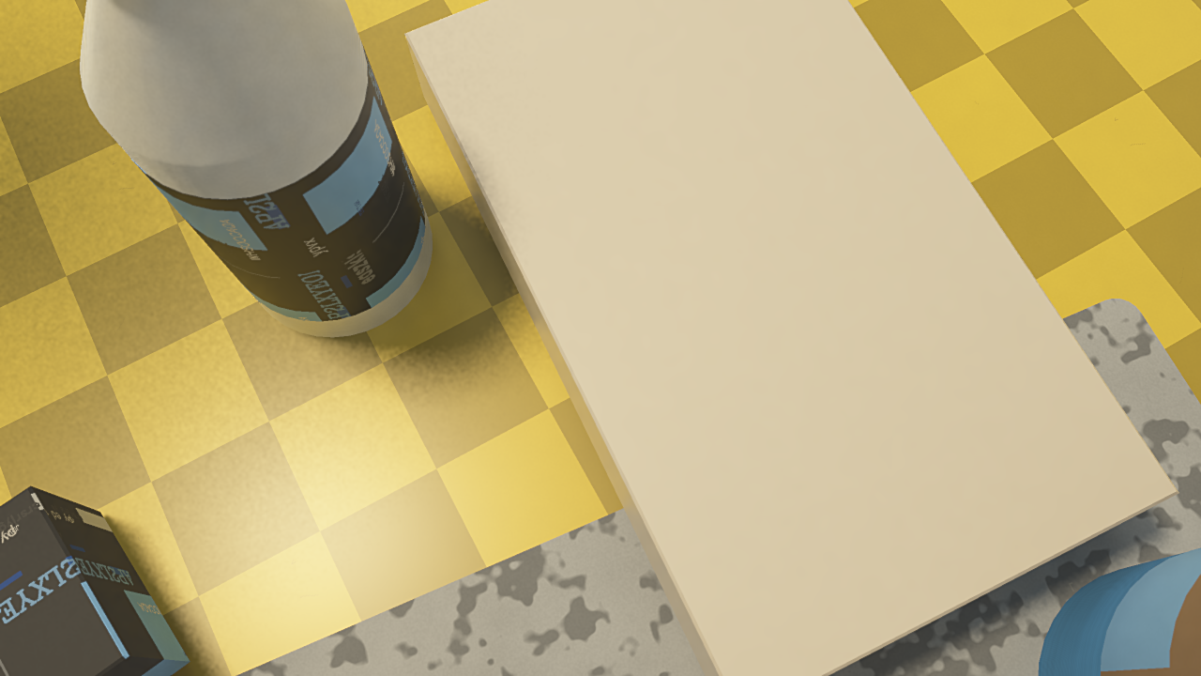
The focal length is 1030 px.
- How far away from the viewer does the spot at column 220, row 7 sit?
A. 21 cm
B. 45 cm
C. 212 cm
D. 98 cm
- A
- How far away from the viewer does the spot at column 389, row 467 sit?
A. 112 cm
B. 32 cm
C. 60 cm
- B
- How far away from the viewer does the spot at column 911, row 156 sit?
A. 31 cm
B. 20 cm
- A
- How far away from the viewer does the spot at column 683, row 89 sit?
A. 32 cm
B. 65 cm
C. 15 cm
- A
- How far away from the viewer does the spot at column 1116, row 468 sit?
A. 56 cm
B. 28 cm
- B
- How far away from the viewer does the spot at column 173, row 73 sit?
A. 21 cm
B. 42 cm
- A
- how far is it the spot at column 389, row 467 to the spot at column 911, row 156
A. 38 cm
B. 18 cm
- B
